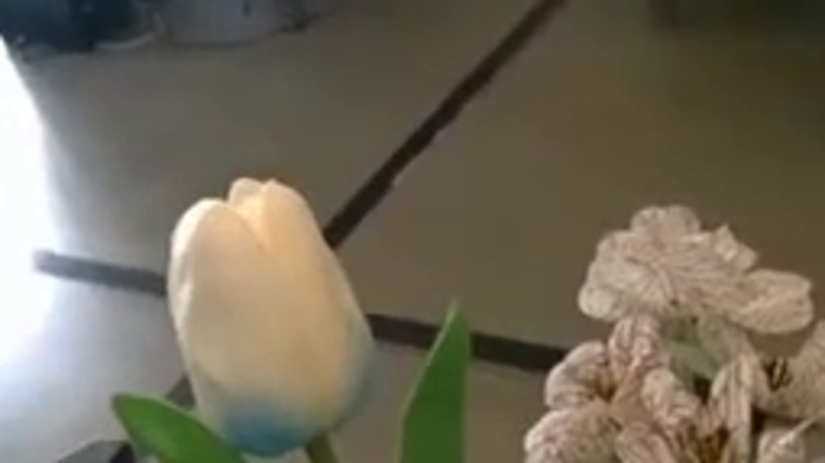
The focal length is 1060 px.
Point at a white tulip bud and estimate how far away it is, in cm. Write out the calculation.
Position in the image: (270, 312)
Endpoints: (202, 202), (318, 434)
Apparent span = √((318 − 202)² + (434 − 202)²) = 259 px
Physical span ≈ 4.4 cm
Depth = focal length × physical span / apparent span = 1060 × 4.4 / 259 = 18.0 cm
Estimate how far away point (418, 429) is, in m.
0.189
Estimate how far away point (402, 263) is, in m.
2.193
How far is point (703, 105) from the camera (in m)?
2.486
